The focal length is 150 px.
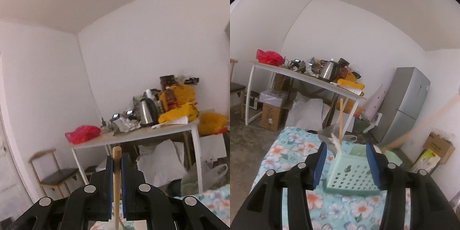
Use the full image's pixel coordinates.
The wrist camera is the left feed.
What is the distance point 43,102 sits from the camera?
177.3 cm

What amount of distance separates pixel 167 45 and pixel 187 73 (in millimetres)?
510

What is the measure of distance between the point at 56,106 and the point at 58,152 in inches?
24.96

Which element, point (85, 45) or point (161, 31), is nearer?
point (161, 31)

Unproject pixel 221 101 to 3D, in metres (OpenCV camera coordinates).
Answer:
(1.466, -0.213, 1.640)

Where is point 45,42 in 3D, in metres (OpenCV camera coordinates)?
(-1.121, -1.181, 1.978)

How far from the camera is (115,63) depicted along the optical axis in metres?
2.346

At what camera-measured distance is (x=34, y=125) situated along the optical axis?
1.582 metres

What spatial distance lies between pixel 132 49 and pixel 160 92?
887 mm

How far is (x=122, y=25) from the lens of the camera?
2.182m

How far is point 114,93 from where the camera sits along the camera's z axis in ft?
7.990

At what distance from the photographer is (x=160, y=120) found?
0.917 metres

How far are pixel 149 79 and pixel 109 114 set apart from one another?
91.9cm

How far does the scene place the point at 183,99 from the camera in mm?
1467

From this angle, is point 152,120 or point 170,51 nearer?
point 152,120

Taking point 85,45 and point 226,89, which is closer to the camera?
point 226,89

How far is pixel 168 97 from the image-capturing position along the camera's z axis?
127.9 centimetres
